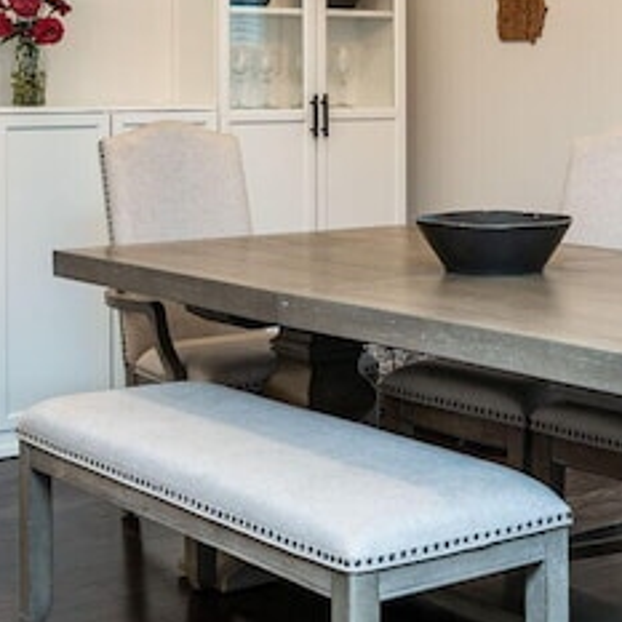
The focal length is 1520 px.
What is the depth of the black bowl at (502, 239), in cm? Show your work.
Edge pixels: (415, 225), (571, 225)
Actual size ≈ 31.7 cm
Apparent size = 571 - 415 = 156 px
Depth = focal length * actual size / apparent size = 1520 * 31.7 / 156 = 308.9 cm
